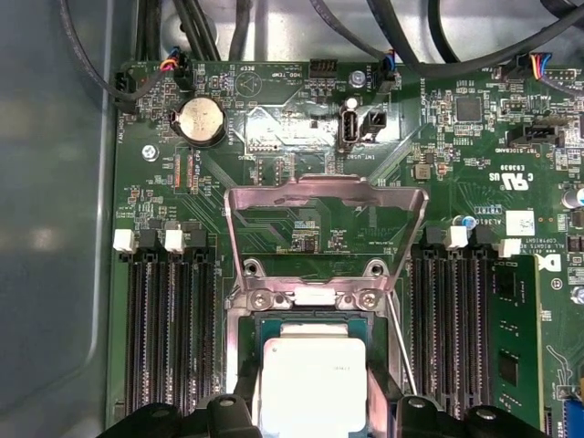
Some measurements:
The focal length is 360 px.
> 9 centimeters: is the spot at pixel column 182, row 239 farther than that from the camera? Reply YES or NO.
YES
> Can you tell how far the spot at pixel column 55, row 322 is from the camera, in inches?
The spot at pixel column 55, row 322 sits about 5.0 inches away.
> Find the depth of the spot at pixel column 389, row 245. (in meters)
0.164 meters.
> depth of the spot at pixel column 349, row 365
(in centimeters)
Estimated at 14.7 centimeters.
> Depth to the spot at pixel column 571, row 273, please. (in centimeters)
It's roughly 16.4 centimeters from the lens.
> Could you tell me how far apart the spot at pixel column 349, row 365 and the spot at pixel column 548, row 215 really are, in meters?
Around 0.115 meters, point to point.
